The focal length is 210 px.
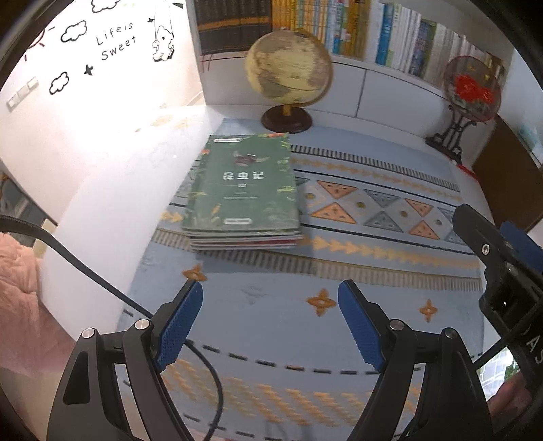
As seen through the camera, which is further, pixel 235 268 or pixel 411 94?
pixel 411 94

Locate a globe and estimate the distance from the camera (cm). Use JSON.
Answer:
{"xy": [288, 73], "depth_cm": 32.8}

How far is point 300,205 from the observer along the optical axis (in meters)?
0.373

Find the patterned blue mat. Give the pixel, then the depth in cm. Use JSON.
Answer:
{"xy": [283, 322], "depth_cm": 27.1}

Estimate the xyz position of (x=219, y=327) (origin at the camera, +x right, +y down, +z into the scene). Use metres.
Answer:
(-0.071, 0.145, 0.267)

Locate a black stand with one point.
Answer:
(453, 134)

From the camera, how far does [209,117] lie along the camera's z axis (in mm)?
550

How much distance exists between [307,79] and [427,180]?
1.227 ft

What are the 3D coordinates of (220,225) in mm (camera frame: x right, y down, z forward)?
(-68, -1, 285)

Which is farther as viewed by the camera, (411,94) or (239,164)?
(411,94)

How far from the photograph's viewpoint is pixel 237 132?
49.6 cm

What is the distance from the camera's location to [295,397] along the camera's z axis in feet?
0.697

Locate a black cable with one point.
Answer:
(102, 282)

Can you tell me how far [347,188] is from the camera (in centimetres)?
39.1

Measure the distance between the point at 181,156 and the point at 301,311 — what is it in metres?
0.430

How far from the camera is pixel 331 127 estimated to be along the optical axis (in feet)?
1.657

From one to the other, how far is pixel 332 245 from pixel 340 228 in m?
0.038

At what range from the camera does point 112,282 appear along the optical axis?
29.6 cm

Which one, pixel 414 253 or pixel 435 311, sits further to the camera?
pixel 414 253

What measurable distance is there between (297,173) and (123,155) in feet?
1.683

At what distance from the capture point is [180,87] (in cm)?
165.2
